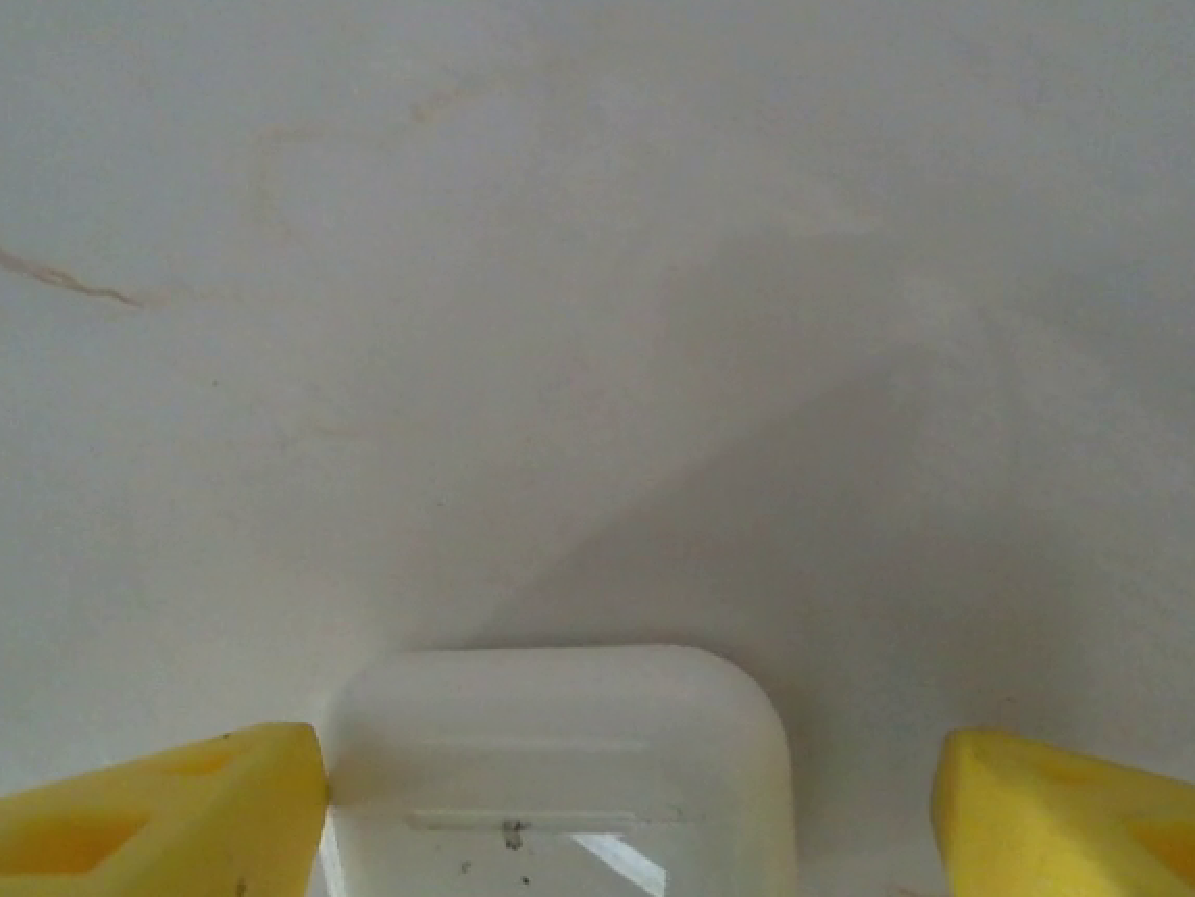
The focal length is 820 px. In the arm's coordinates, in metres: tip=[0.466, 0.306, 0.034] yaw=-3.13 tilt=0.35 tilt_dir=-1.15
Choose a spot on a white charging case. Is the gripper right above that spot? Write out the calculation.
White charging case: pixel (561, 816)
Spot straight below the gripper: (628, 764)
Offset right in the image ≈ -0.007 m
Offset up in the image ≈ -0.004 m
Image right, in the arm's axes = (cos(yaw), sin(yaw)) = (cos(-3.13), sin(-3.13)) = (-1.000, -0.012)
Image up, in the arm's axes = (-sin(yaw), cos(yaw)) = (0.012, -1.000)
Move = offset right * image right + offset up * image up = -0.007 * (-1.000, -0.012) + (-0.004) * (0.012, -1.000) = (0.007, 0.004) m
Goal = tip + move = (0.466, 0.306) + (0.007, 0.004) = (0.473, 0.310) m
Distance to move = sqrt(0.007^2 + 0.004^2) = 0.008 m
Lined up (within 0.02 m)? 0.008 < 0.02, so yes
